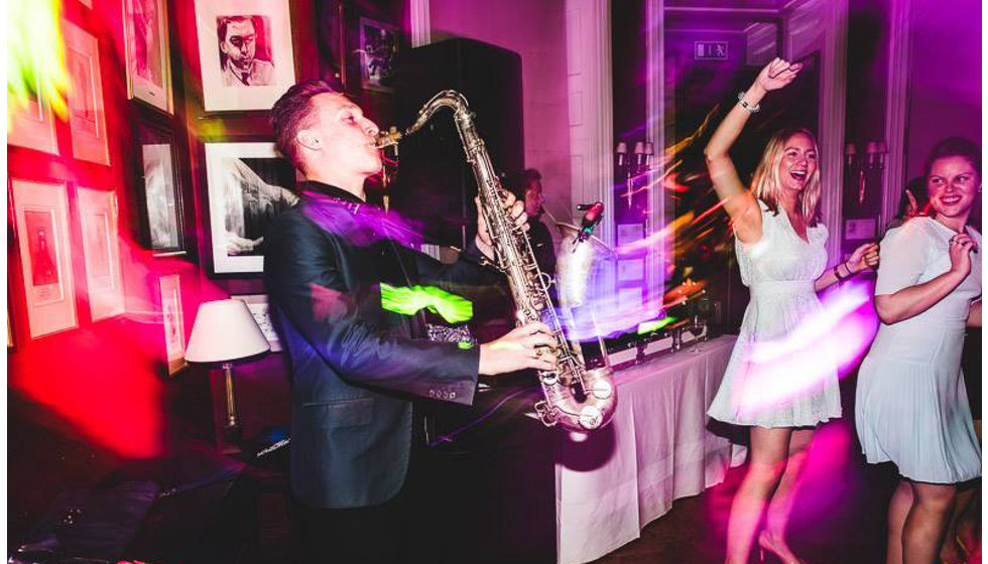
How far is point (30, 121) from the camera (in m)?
1.52
